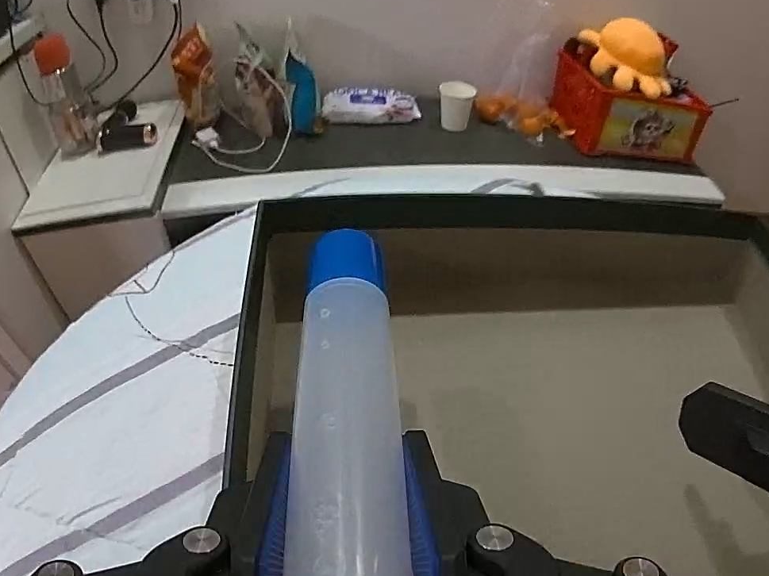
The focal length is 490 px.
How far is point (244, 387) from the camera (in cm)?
15.3
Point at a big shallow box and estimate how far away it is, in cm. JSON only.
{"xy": [553, 330], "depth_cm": 22.1}
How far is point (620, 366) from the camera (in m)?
0.207
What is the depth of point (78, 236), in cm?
76.3
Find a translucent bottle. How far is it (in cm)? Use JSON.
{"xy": [346, 555], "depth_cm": 8.1}
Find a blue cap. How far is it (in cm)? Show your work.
Pixel: (346, 251)
Edges: (310, 260), (381, 260)
Apparent size = 381 - 310 = 71 px
Real size ≈ 2.3 cm
Distance = focal length * real size / apparent size = 490 * 2.3 / 71 = 15.9 cm
